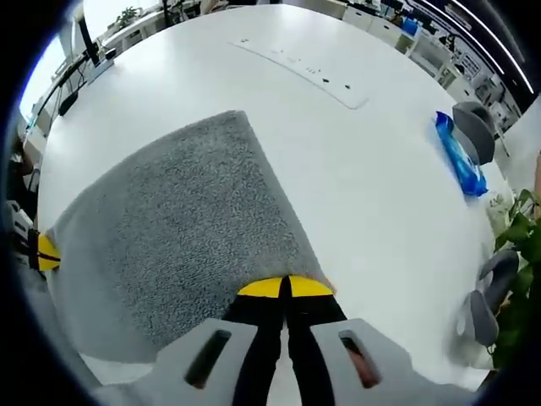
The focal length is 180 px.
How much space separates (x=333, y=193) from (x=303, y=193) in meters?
0.027

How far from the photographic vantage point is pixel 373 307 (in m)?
0.119

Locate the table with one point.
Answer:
(355, 186)

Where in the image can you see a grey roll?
(473, 123)

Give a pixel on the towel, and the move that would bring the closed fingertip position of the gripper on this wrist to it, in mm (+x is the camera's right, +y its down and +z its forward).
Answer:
(177, 237), offset (-86, -27, -14)

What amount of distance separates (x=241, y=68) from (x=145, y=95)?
15.3cm

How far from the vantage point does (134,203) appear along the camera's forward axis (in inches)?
4.60

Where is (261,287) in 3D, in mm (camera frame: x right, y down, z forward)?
(-10, 50, 92)

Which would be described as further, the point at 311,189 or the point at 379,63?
the point at 379,63

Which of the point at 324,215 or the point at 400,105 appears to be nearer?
the point at 324,215

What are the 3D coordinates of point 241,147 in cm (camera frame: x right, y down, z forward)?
(-3.1, -4.1, 14.0)

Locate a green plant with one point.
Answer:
[526, 279]

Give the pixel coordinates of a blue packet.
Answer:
(457,152)

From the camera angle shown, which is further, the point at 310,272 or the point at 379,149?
the point at 379,149

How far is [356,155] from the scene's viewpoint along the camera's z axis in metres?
0.170

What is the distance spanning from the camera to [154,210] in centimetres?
11.7

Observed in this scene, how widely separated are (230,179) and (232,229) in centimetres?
3.8

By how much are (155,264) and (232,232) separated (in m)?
0.069

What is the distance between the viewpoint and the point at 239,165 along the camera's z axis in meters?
0.135

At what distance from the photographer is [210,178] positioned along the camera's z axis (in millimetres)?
130

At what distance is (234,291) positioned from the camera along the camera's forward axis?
10.6 centimetres

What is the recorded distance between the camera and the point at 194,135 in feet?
0.465
